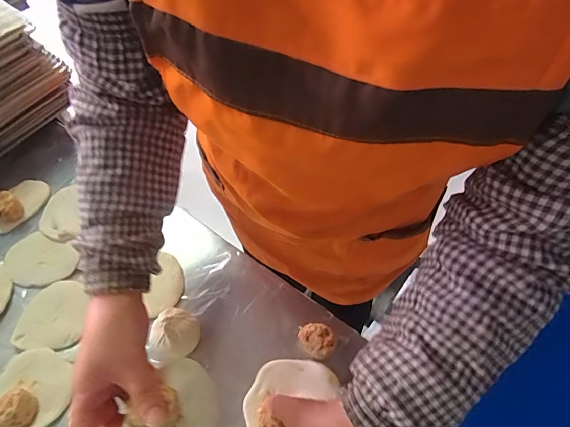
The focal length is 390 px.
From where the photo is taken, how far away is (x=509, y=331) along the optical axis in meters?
0.281

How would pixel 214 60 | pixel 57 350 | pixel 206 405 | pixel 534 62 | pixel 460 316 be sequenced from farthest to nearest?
1. pixel 57 350
2. pixel 206 405
3. pixel 460 316
4. pixel 214 60
5. pixel 534 62

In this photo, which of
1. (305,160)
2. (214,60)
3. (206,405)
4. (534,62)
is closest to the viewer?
(534,62)

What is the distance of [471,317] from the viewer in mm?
280

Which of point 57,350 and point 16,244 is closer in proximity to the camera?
point 57,350

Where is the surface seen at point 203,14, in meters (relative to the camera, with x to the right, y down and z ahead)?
(-0.043, -0.103, 0.202)

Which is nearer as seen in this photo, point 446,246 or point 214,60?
point 214,60

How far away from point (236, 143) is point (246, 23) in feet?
0.270

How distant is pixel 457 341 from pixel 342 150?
6.29 inches

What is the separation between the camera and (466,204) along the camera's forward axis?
0.302 metres

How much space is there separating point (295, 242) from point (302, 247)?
0.016 meters

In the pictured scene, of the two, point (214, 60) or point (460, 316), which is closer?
point (214, 60)

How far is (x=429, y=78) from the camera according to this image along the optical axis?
0.192 meters

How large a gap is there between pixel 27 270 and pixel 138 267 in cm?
27.8

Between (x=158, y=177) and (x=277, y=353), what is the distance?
23.9 centimetres

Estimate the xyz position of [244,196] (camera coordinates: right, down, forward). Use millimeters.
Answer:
(-46, -19, 439)

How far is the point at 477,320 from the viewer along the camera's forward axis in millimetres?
278

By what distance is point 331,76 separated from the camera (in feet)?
0.697

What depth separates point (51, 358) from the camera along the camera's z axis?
0.445m

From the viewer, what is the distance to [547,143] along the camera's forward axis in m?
0.231

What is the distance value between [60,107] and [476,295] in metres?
0.666

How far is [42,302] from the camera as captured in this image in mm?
483

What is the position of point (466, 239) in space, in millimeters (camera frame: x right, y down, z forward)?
(136, 19, 301)
